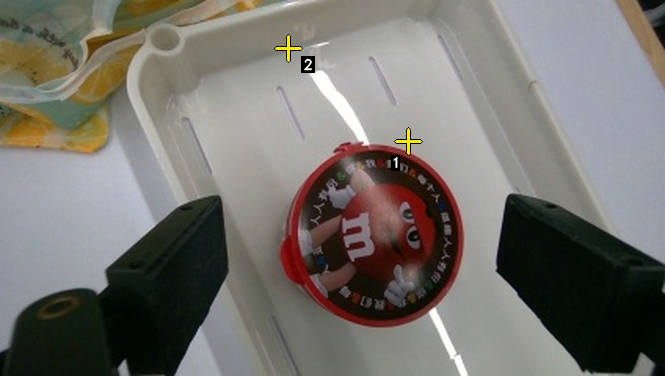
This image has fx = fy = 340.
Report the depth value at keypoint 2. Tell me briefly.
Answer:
20.0 centimetres from the camera.
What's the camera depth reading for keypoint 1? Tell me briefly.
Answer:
Somewhere near 21.2 centimetres.
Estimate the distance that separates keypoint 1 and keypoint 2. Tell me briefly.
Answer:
The distance is about 9.2 centimetres.
